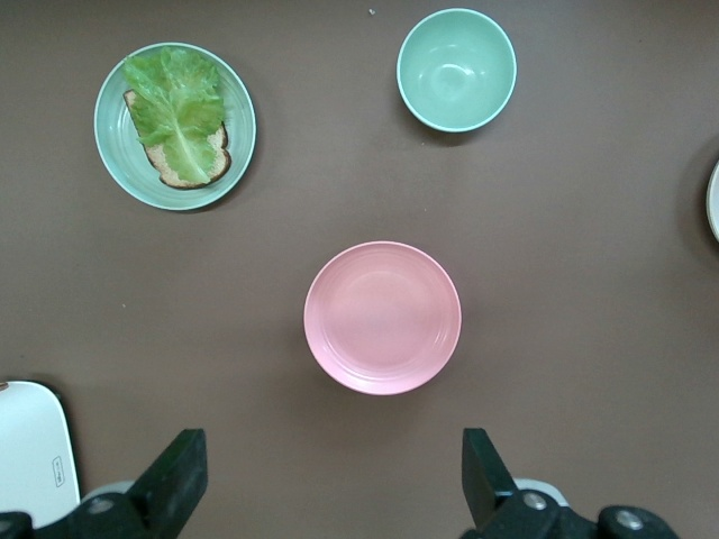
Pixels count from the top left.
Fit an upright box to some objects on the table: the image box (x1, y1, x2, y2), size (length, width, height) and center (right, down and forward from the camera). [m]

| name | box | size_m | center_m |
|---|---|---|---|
| green bowl | [397, 8, 517, 133] | [0.135, 0.135, 0.036] | [0.114, -0.236, 0.522] |
| light green plate | [94, 43, 256, 210] | [0.199, 0.198, 0.020] | [-0.229, -0.176, 0.546] |
| pink plate | [304, 241, 461, 395] | [0.191, 0.190, 0.023] | [0.030, 0.061, 0.558] |

